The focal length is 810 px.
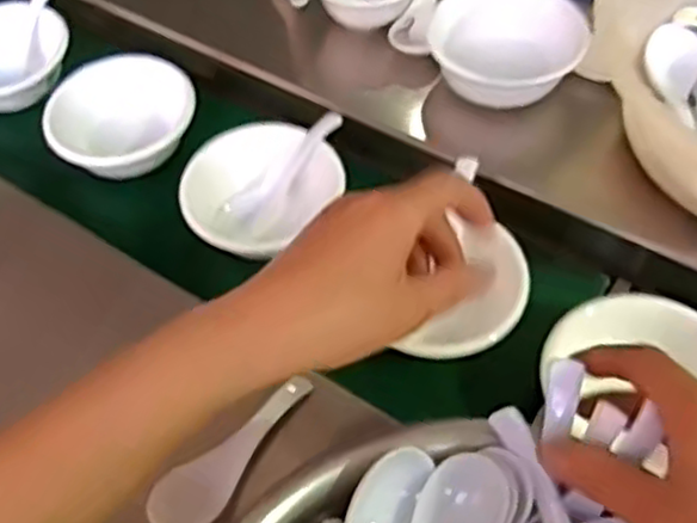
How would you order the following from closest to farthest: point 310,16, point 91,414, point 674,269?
point 91,414 < point 674,269 < point 310,16

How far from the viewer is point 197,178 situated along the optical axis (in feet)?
1.930

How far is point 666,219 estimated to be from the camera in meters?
0.587

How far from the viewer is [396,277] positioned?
1.086ft

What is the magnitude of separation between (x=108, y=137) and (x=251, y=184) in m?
0.129

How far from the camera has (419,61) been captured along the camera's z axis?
637 mm

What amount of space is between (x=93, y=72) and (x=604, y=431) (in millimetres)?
485

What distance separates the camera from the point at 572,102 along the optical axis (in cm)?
61.2

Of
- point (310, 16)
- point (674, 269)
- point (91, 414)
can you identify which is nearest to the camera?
point (91, 414)

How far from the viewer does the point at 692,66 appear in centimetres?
59.8

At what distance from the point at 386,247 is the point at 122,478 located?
0.138m

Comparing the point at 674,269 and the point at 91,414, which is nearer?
the point at 91,414

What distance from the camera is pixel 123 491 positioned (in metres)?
0.310

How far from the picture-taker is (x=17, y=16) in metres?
0.688

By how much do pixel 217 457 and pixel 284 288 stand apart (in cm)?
16.9

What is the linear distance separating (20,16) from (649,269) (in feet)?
1.809

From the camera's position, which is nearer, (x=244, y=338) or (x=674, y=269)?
(x=244, y=338)

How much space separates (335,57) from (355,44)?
0.078 feet

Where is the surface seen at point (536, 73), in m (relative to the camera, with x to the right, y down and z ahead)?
(0.136, -0.137, 0.605)

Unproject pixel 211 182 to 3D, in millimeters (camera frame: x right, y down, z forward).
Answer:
(-102, -58, 594)

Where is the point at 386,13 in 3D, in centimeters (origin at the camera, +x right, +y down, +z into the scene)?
(2.8, -19.6, 64.9)

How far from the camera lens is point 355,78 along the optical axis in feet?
2.200

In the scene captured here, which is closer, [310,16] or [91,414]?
[91,414]
